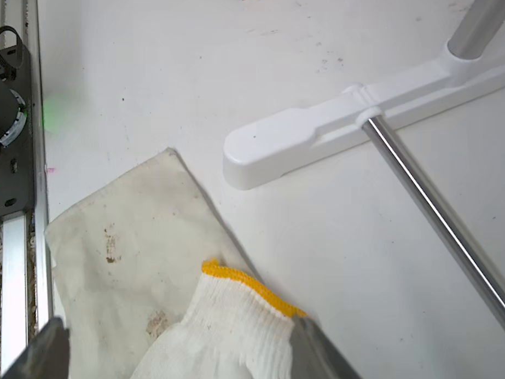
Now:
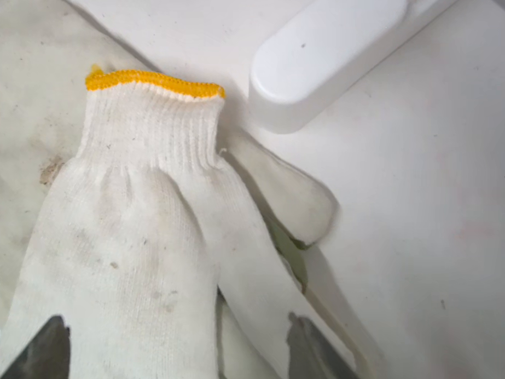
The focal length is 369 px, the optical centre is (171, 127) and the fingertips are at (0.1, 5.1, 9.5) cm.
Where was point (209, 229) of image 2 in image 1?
out of view
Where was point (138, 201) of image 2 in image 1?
out of view
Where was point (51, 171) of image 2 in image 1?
[156, 323]
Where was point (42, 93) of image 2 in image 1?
[162, 252]
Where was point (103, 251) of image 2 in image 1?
out of view
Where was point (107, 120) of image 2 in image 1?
[212, 304]
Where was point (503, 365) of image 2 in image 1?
out of view
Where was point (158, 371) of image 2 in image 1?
out of view
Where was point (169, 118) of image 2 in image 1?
[263, 328]
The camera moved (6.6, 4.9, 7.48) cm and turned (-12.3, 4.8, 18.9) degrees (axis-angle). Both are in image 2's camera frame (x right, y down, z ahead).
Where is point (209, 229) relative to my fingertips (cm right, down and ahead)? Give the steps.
Match in image 1: out of view, so can't triangulate
Estimated depth ~ 17.5 cm
Right of the camera ~ 1.8 cm
Down from the camera ~ 4.5 cm
Offset = (right, down, depth) - fingertips = (1.8, 4.5, 17.5) - (0.1, 5.1, 9.5) = (1.7, -0.6, 8.0) cm
Between the fingers? no
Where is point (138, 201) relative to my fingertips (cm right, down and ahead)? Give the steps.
Match in image 1: out of view, so can't triangulate
Estimated depth ~ 18.1 cm
Right of the camera ~ -1.7 cm
Down from the camera ~ 3.4 cm
Offset = (right, down, depth) - fingertips = (-1.7, 3.4, 18.1) - (0.1, 5.1, 9.5) = (-1.8, -1.7, 8.6) cm
Between the fingers? no
